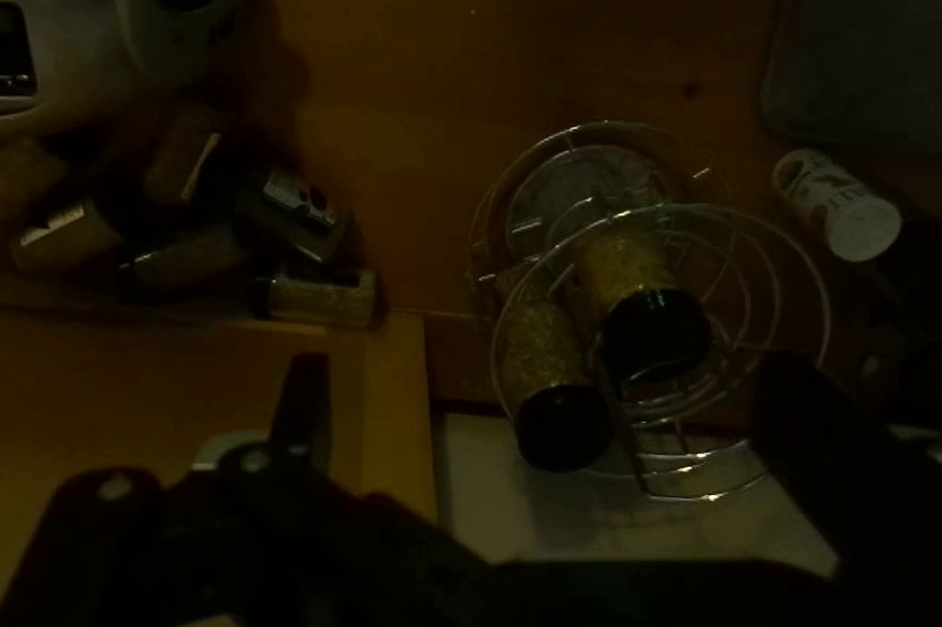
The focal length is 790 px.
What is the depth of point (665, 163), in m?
0.545
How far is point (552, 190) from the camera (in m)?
0.539
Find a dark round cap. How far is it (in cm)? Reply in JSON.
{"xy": [561, 424], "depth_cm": 36.9}
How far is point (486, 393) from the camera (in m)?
0.633
